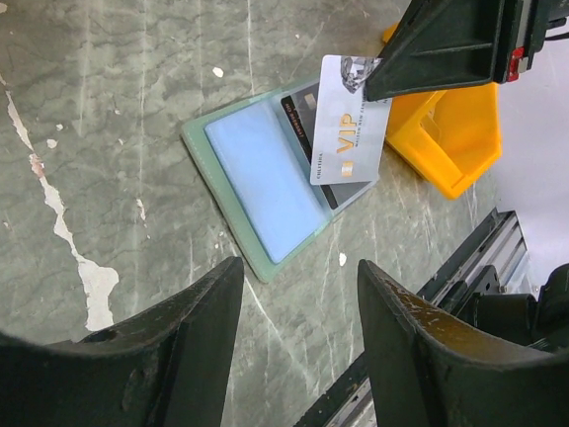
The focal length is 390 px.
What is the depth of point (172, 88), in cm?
21.8
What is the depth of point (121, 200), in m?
0.187
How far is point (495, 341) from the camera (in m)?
0.073
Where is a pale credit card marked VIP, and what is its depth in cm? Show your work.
Pixel: (347, 132)
Endpoints: (346, 183), (357, 58)
Size in the image = sqrt((357 - 346)**2 + (183 - 58)**2) = 125 px
Actual size ~ 8.4 cm
Distance = focal length * actual size / size in the image = 390 * 8.4 / 125 = 26.2 cm
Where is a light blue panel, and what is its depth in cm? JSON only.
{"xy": [261, 176], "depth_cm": 24.2}
